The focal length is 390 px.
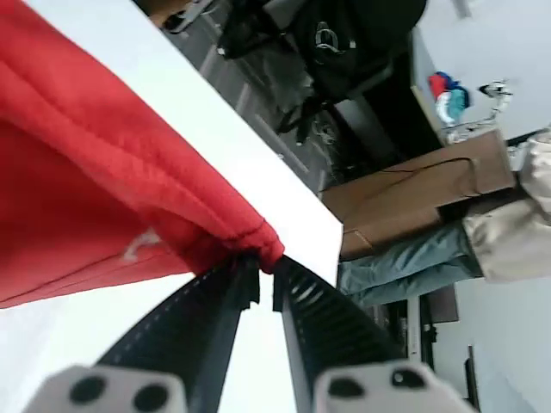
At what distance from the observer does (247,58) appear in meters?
2.007

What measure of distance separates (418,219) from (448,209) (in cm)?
12.8

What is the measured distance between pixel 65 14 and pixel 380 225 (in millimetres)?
1585

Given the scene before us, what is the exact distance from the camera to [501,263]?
57.82 inches

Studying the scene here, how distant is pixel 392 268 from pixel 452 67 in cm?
131.6

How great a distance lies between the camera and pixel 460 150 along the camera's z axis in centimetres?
173.3

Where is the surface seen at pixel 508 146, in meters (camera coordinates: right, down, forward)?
(0.998, -0.268, 1.738)

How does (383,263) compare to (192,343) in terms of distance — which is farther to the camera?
(383,263)

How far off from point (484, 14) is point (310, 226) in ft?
6.701

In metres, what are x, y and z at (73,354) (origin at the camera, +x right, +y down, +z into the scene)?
(-0.171, 0.120, 0.316)

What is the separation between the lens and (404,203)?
1765mm

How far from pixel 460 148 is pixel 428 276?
0.589 meters

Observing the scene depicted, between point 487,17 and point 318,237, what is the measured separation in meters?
2.039

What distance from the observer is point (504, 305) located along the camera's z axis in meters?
2.277

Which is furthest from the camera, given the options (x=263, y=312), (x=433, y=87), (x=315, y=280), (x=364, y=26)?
(x=433, y=87)

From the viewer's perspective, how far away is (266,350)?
49.1 centimetres

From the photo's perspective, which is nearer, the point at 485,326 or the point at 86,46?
the point at 86,46

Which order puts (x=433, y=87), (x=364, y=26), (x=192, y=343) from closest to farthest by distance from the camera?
(x=192, y=343) → (x=364, y=26) → (x=433, y=87)

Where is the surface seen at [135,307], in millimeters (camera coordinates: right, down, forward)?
(-141, 96, 369)

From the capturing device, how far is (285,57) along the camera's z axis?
2.150 metres

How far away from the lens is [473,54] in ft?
7.280

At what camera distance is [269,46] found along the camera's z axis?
2.122 m

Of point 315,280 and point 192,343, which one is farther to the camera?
point 315,280
